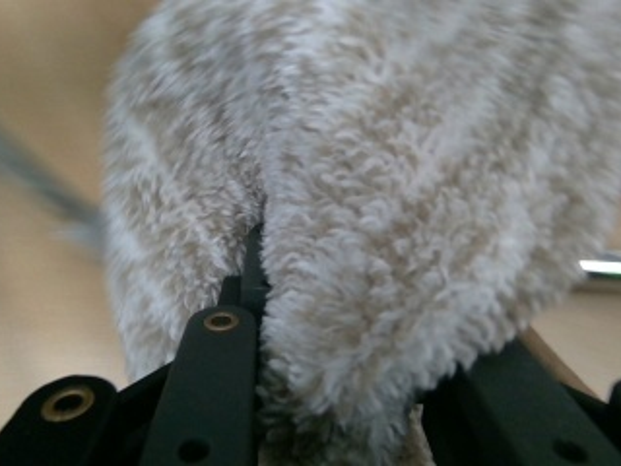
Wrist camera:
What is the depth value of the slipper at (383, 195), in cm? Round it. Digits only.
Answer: 8
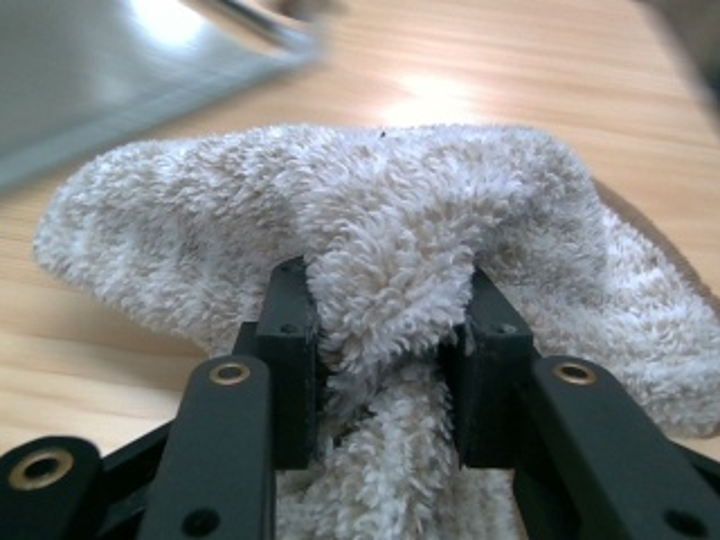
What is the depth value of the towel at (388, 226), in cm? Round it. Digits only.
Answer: 9
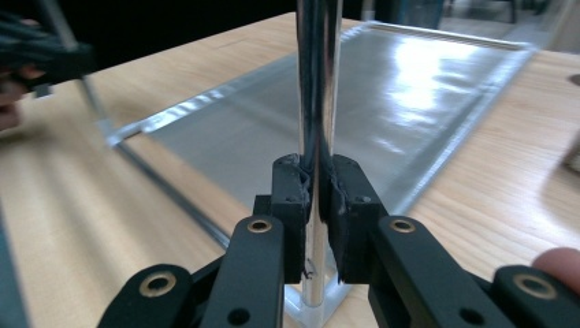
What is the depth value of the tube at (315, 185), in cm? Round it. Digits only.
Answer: 8
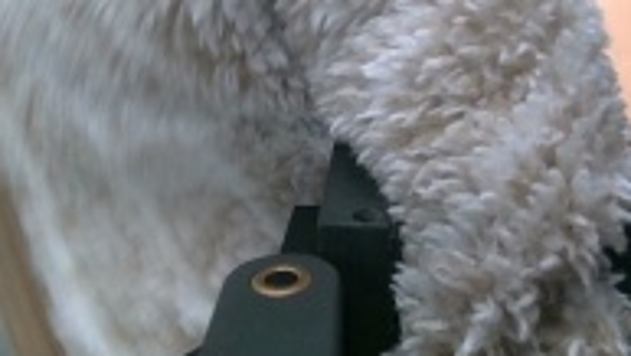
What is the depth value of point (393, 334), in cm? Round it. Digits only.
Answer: 8
